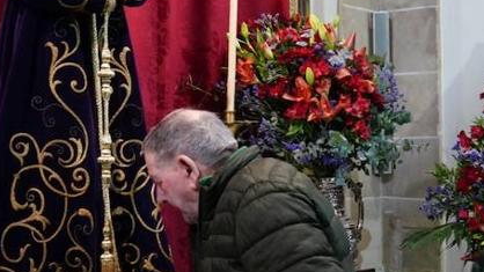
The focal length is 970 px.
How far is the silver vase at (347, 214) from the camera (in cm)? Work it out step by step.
Edge pixels: (317, 180), (357, 261)
Actual span: about 34.6 cm
Span in pixels = sqrt((357 - 317)^2 + (261 - 180)^2) = 90 px
Depth = focal length * actual span / span in pixels = 970 * 34.6 / 90 = 372.9 cm
